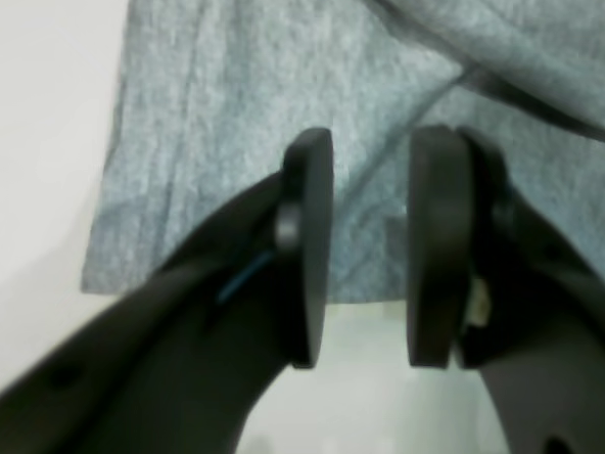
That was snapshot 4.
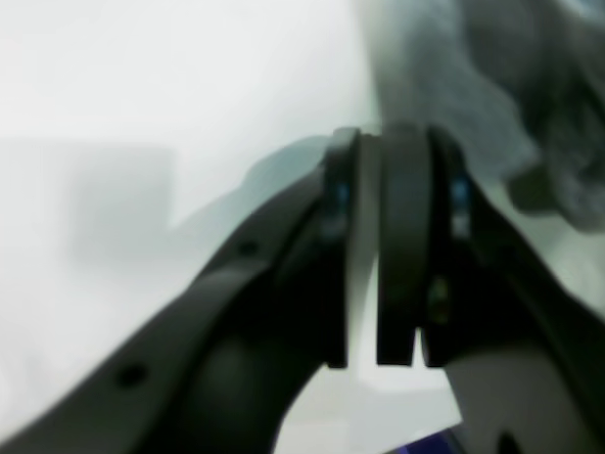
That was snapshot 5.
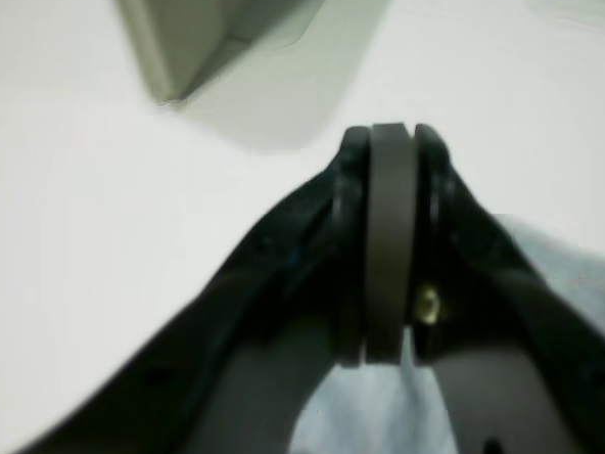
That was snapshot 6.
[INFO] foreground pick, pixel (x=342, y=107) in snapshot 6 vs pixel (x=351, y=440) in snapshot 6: pixel (x=351, y=440) in snapshot 6
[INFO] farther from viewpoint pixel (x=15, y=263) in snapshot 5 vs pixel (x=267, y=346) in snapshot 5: pixel (x=15, y=263) in snapshot 5
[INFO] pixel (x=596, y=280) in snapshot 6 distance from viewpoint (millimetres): 266
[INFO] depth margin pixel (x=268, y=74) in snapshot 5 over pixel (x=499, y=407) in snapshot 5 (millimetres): 40
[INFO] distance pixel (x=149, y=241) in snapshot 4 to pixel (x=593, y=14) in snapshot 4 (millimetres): 197
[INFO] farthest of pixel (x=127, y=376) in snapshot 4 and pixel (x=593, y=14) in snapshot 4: pixel (x=593, y=14) in snapshot 4
